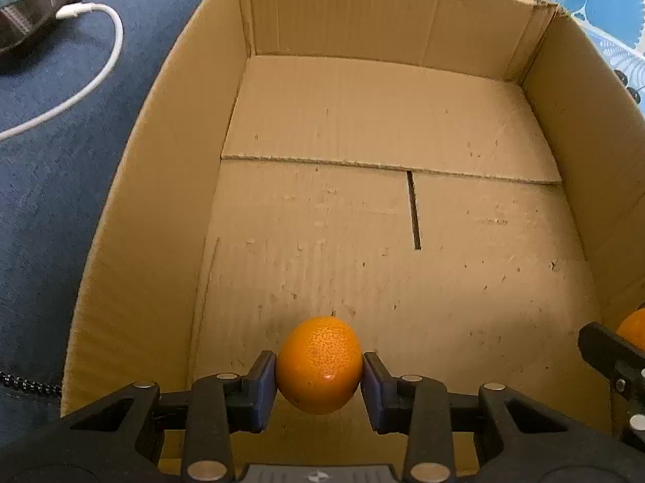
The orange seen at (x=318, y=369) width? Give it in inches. 1.2
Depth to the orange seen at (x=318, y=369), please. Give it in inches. 5.1
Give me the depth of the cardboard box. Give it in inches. 10.5
